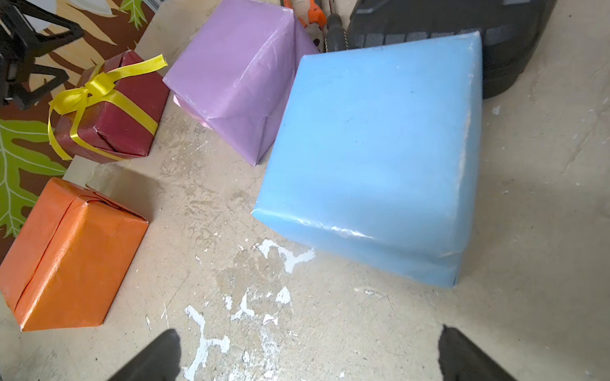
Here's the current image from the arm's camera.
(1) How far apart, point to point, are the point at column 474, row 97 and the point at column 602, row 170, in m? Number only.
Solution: 0.109
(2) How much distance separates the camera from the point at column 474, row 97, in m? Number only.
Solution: 0.148
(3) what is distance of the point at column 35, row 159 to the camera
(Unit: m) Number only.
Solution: 0.542
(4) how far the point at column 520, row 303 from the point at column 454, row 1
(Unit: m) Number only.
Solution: 0.196
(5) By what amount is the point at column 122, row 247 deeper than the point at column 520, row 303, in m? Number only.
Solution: 0.164
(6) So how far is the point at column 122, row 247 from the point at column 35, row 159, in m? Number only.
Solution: 0.405
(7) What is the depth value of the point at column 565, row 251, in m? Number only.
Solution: 0.165
